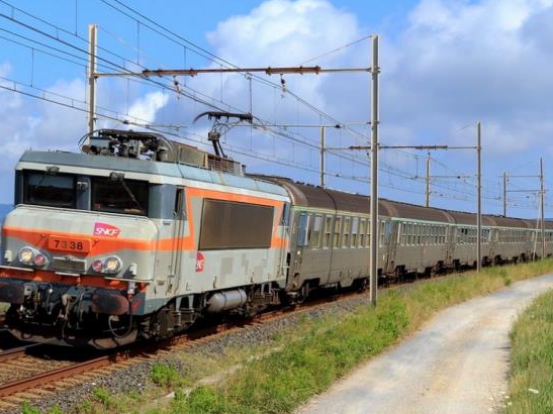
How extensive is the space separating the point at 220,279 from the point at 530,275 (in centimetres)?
3018

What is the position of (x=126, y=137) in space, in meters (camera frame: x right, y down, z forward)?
(-2.79, -1.30, 16.26)

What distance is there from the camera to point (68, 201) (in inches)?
603

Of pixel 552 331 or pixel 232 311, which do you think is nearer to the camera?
pixel 552 331

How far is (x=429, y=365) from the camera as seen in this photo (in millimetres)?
15596

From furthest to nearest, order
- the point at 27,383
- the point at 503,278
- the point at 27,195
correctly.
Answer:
1. the point at 503,278
2. the point at 27,195
3. the point at 27,383

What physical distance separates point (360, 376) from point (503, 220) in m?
44.6

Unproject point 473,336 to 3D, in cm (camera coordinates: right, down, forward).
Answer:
(450, 297, 1954)

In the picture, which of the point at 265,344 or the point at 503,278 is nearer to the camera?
the point at 265,344

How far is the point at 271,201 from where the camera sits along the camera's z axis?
21184mm

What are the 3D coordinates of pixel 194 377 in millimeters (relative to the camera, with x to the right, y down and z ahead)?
(-1326, 2764, 14081)

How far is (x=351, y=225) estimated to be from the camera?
2975cm

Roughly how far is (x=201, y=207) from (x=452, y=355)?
223 inches

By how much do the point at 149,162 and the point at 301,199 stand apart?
31.8ft

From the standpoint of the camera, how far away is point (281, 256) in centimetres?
2242

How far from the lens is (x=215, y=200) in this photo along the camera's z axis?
56.5 feet

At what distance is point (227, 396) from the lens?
1149cm

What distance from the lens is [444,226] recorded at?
144ft

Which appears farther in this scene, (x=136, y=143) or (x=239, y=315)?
(x=239, y=315)

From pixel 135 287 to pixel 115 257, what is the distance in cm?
60

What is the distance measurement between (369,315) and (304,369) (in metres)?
6.91

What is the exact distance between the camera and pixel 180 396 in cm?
1103

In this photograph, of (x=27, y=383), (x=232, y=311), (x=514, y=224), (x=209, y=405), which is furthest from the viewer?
(x=514, y=224)
